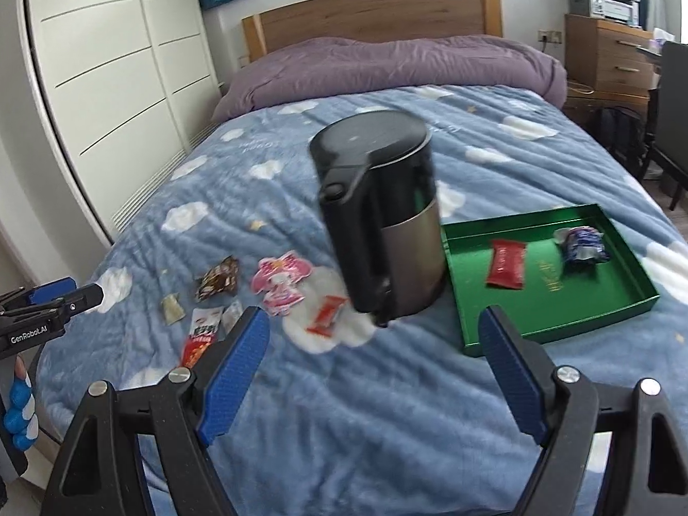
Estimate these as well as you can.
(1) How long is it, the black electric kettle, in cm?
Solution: 26.1 centimetres.
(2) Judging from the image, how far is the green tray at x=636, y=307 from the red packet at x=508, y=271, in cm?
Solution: 20.1 centimetres.
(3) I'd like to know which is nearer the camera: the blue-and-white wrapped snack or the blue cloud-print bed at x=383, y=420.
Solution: The blue cloud-print bed.
